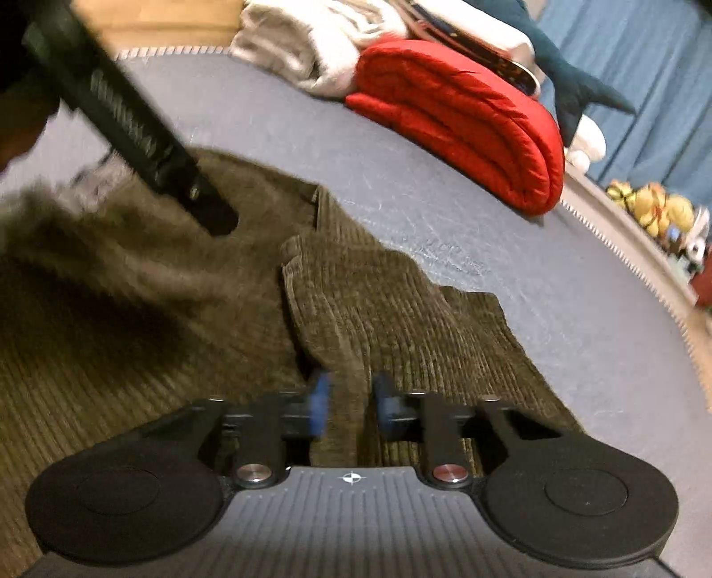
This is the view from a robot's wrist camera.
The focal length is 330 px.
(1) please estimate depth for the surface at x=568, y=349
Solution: The surface at x=568, y=349 sits about 38.4 centimeters away.
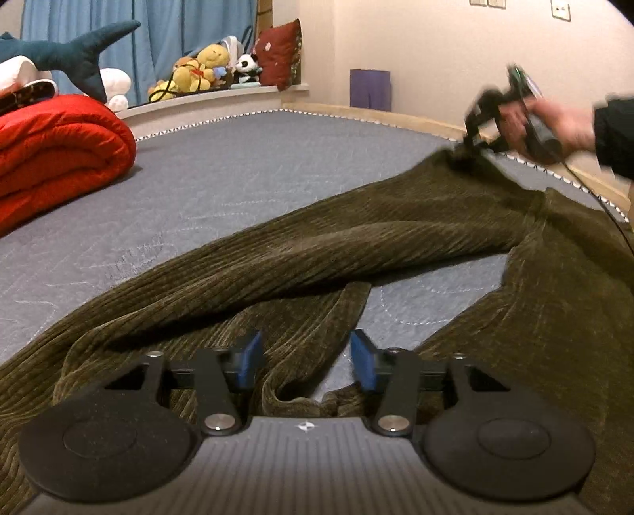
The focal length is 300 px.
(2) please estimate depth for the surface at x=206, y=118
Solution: The surface at x=206, y=118 sits about 112.8 centimeters away.
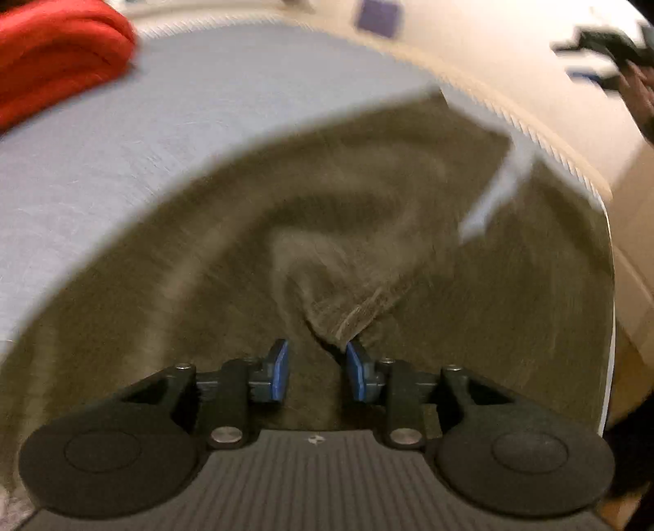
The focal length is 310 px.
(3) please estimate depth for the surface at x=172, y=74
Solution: The surface at x=172, y=74 sits about 47.8 centimeters away.
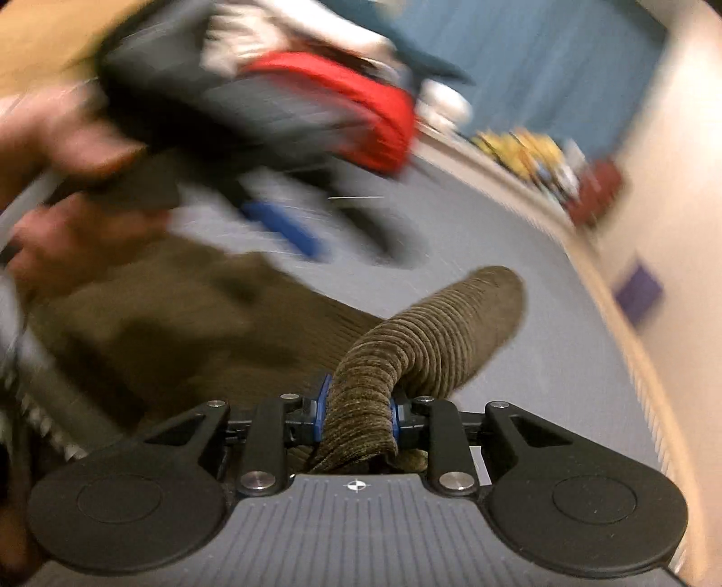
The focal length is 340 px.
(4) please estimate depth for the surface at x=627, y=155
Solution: The surface at x=627, y=155 sits about 125.8 centimeters away.
